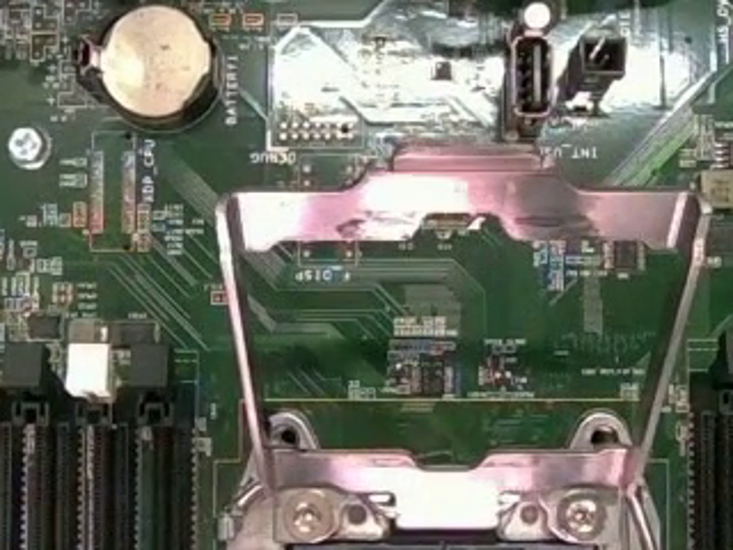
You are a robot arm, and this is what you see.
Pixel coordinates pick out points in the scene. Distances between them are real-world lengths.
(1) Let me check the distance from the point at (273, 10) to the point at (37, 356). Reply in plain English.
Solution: About 7.4 cm.
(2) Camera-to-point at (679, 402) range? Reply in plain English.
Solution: The point at (679, 402) sits about 15.7 cm away.
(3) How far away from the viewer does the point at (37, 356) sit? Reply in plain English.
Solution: Estimated at 14.5 cm.
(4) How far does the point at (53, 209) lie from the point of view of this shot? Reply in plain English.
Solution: The depth is 16.6 cm.
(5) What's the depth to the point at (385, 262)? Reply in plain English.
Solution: 16.3 cm or so.
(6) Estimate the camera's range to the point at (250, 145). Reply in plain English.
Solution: Depth: 16.6 cm.
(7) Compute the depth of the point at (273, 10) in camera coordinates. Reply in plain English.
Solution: Roughly 16.8 cm.
